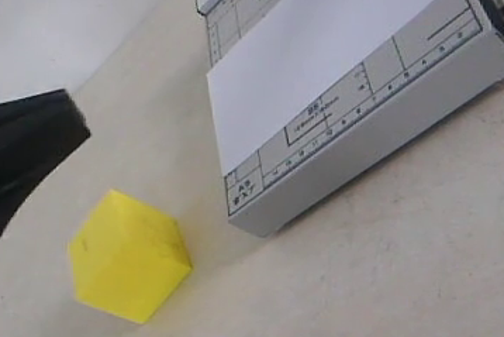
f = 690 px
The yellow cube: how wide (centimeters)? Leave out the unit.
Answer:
8.1
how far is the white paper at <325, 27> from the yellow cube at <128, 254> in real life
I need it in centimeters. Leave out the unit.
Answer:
19.3
